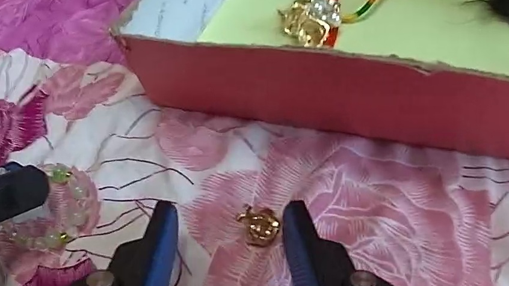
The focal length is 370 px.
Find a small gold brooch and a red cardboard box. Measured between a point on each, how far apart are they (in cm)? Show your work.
Small gold brooch: at (259, 225), depth ≈ 12.9 cm
Red cardboard box: at (407, 104), depth ≈ 11.0 cm
Offset in the image plane ≈ 6.4 cm
Depth offset = 12.9 − 11.0 = 1.9 cm
Distance = √(offset in the image plane² + depth offset²) = √(6.4² + 1.9²) = 6.7 cm
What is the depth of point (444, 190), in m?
0.12
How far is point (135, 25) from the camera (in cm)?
16.6
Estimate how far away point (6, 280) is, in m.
0.13
